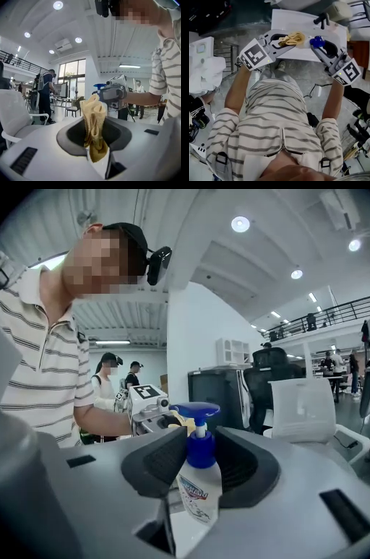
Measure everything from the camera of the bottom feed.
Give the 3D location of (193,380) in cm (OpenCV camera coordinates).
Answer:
(10.6, 8.9, 140.2)

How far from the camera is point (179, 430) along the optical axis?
96 millimetres

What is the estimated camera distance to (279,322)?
413.9 centimetres

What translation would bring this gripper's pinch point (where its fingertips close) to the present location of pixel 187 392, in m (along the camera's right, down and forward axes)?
(0.023, 0.192, 1.334)

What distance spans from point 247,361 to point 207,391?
80.20 inches

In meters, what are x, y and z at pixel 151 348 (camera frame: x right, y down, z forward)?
(-1.356, -1.019, 4.310)

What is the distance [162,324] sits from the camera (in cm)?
309.7

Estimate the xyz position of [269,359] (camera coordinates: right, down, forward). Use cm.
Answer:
(63.7, -11.0, 68.4)

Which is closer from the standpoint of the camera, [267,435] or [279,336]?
[267,435]

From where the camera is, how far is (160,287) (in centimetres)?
165.8

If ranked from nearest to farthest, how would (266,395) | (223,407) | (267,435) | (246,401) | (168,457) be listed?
1. (168,457)
2. (267,435)
3. (266,395)
4. (223,407)
5. (246,401)

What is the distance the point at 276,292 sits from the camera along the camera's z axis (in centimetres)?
323.8

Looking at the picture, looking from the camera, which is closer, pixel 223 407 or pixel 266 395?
pixel 266 395

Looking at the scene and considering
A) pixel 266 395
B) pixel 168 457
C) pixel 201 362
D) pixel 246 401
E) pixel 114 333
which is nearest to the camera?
pixel 168 457

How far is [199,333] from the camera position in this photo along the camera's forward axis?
239.3cm

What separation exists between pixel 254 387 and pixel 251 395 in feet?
0.360

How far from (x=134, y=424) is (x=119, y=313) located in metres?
3.091

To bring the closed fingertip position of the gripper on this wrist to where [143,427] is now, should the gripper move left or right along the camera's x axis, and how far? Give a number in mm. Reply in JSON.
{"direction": "left", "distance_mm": 90}

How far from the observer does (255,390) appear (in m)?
0.859

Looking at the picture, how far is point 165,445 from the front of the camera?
2.84 inches

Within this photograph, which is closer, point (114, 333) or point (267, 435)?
point (267, 435)

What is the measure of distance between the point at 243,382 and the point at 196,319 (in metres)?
1.884

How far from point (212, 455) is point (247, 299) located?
21.735 feet

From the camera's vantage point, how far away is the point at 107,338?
3.193m

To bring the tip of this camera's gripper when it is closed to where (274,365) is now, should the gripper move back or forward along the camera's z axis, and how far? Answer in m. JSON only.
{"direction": "forward", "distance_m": 0.547}

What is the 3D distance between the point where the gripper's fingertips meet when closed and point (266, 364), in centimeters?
85.8

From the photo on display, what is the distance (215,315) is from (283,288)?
161.53 inches
